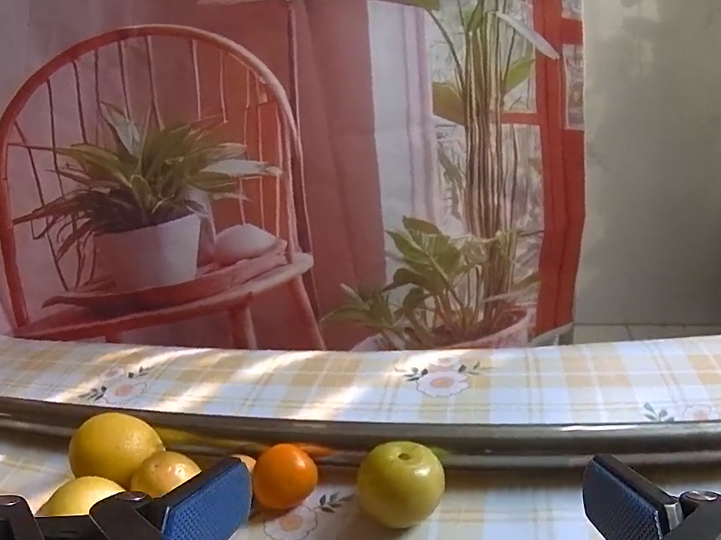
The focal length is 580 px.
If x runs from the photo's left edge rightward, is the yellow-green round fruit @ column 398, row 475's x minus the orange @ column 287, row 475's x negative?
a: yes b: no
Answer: b
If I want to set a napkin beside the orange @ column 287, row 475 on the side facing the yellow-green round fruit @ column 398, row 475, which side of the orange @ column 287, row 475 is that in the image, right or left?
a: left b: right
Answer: b
